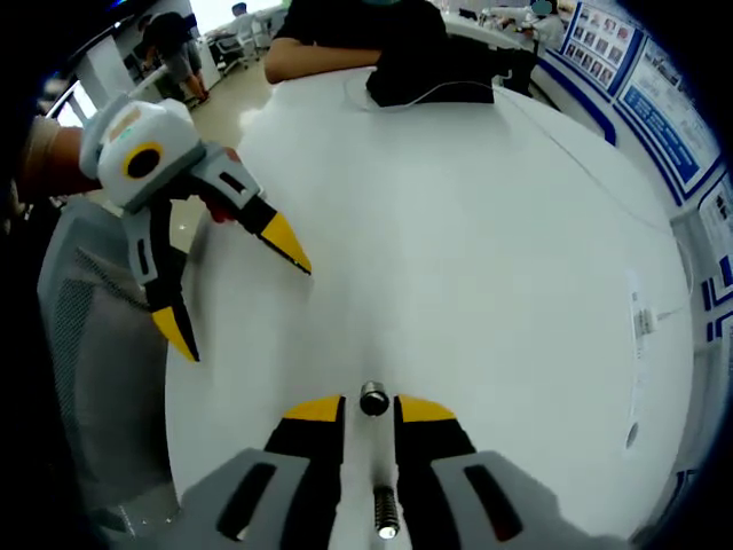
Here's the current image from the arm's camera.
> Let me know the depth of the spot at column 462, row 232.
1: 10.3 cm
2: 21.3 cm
2
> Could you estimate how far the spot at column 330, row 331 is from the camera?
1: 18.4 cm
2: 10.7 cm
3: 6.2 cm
1
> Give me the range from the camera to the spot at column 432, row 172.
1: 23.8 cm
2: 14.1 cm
1
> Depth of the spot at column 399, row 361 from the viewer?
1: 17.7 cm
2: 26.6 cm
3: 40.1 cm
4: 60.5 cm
1
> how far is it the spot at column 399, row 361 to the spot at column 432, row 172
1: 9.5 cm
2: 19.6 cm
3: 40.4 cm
2
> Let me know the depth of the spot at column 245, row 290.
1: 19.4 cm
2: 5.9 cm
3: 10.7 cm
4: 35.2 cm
1
